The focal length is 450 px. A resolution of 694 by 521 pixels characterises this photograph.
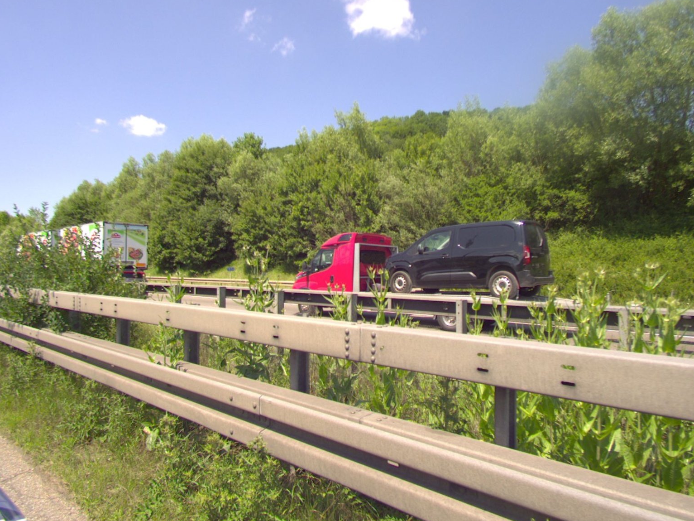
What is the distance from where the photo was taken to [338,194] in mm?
31984

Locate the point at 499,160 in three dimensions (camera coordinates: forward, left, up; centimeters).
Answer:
(2891, -971, 617)

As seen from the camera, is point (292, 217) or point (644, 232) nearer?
point (644, 232)

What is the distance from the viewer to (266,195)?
39539mm

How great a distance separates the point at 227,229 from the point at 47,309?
121ft

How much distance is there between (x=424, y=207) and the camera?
28117 mm

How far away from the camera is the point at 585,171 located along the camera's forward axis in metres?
22.1

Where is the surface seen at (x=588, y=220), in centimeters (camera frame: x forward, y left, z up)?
(2393, -1266, 201)

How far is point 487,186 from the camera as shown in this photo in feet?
92.4

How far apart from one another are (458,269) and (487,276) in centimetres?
96

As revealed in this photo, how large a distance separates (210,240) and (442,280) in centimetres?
3446

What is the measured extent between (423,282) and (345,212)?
18.6 meters

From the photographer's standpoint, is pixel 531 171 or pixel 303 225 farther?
pixel 303 225

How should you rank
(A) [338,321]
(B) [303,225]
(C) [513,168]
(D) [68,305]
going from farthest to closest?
(B) [303,225], (C) [513,168], (A) [338,321], (D) [68,305]

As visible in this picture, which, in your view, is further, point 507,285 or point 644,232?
point 644,232

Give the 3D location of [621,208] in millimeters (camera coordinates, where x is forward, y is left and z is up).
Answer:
(23610, -14195, 2636)

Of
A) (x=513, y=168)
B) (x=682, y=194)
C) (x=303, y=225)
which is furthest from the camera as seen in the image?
(x=303, y=225)

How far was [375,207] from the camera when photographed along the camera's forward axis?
3058cm

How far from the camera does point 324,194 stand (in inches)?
1211

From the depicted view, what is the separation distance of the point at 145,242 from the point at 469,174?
2011 cm

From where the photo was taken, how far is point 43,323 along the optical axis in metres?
5.77

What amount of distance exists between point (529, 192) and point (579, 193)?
104 inches

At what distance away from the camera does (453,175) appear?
93.1ft
